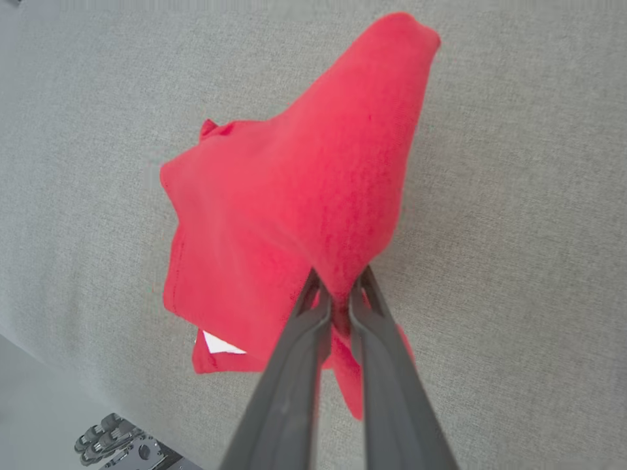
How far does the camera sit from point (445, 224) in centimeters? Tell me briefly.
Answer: 19.6cm, roughly.
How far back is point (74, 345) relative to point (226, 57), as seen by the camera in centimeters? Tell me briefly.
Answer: Point (74, 345) is farther by 4.7cm.
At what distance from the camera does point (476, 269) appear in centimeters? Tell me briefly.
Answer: I'd say 18.7cm.
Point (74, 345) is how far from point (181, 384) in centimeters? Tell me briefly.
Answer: That's roughly 12.6cm.
